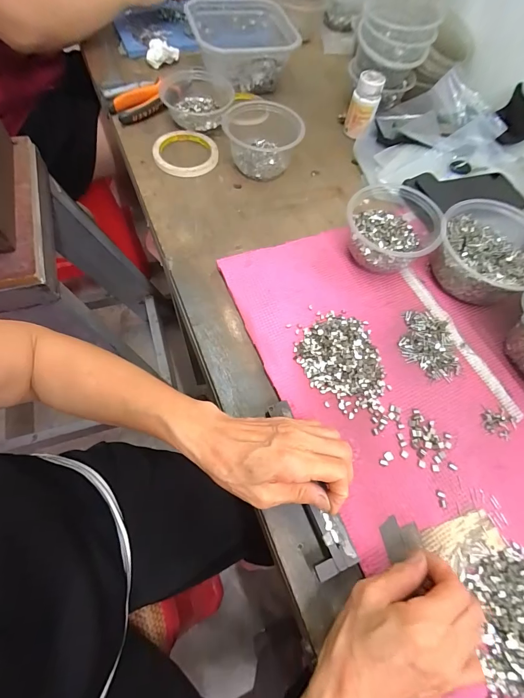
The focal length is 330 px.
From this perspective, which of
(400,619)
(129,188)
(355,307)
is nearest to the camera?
(400,619)

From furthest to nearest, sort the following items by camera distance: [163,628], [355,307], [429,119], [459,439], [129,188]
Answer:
[129,188], [429,119], [163,628], [355,307], [459,439]

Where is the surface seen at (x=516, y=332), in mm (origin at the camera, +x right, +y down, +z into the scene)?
(285, -18, 374)

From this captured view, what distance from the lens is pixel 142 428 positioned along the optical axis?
296mm

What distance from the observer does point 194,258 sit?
0.439m

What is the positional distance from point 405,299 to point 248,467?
29.6 cm

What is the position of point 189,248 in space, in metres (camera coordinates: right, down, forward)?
(-0.096, -0.133, 0.443)

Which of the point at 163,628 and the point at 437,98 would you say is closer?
the point at 163,628

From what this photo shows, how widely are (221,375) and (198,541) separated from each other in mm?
320

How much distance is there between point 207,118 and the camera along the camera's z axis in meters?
0.525

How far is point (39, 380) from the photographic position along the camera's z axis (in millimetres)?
301

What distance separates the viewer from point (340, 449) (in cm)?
28.2

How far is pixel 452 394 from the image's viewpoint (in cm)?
37.1

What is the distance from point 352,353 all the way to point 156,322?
0.771m

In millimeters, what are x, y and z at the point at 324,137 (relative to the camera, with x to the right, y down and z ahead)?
(106, -359, 570)

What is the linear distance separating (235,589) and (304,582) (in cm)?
70.9

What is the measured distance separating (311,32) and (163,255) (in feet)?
2.001

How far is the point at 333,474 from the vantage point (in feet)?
0.863

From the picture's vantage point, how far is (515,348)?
1.241ft

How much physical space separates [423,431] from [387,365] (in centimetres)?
7.7

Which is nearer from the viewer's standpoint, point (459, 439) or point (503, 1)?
point (459, 439)

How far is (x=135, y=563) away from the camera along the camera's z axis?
0.494m

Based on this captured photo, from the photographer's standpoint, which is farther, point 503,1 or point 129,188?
point 129,188
